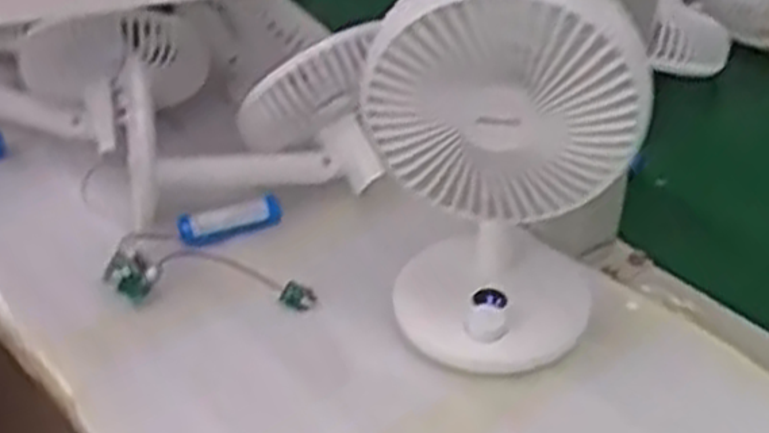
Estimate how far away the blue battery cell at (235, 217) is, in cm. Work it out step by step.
Opposite edges: (178, 234), (281, 209)
Real size ≈ 6.9 cm
Apparent size = √((281 - 178)² + (234 - 209)²) = 106 px
Focal length ≈ 1070 px
Depth = focal length · real size / apparent size = 1070 · 6.9 / 106 = 69.7 cm
